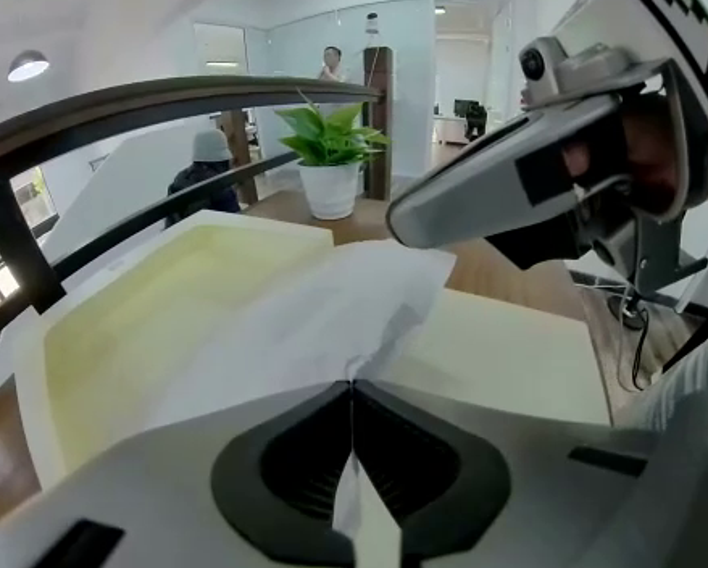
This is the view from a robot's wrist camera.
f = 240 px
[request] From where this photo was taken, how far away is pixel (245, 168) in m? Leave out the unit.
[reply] 0.553
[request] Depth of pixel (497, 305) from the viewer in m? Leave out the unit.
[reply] 0.229
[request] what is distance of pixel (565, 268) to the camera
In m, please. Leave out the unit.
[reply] 0.278
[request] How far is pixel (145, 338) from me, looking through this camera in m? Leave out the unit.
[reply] 0.206
